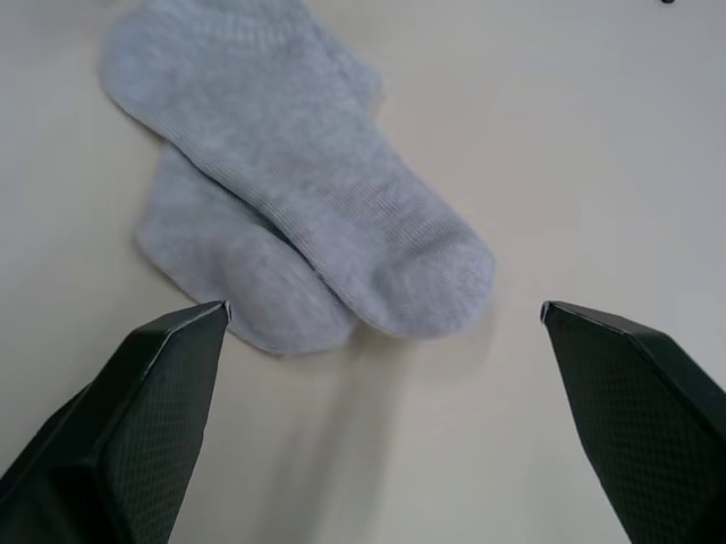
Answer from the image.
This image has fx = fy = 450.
Estimate the distance that separates the spot at pixel (169, 219) and the spot at pixel (351, 477). I need it in cm. Return JSON.
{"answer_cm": 11.0}
The spot at pixel (285, 193): more than 12 cm from the lens or not? Return JSON.
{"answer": true}
How far from the camera would you say the spot at pixel (438, 203) is (cm)? Return JSON.
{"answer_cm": 19.0}
Work out how far the spot at pixel (351, 477) is from the camera's viewpoint. I need it in cm. Return JSON.
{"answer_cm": 13.7}
Which is the far one, the spot at pixel (169, 219) or the spot at pixel (312, 107)? Return JSON.
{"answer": "spot at pixel (312, 107)"}
does the spot at pixel (624, 382) exceed 4 cm in distance from the camera
Return JSON.
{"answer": true}
What depth would a depth sensor at the camera report for the spot at pixel (315, 501) (cm)? Return JSON.
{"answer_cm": 13.1}
Checking: how far is the spot at pixel (285, 193) from the spot at pixel (315, 501) (cm)? Return JSON.
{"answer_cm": 11.1}
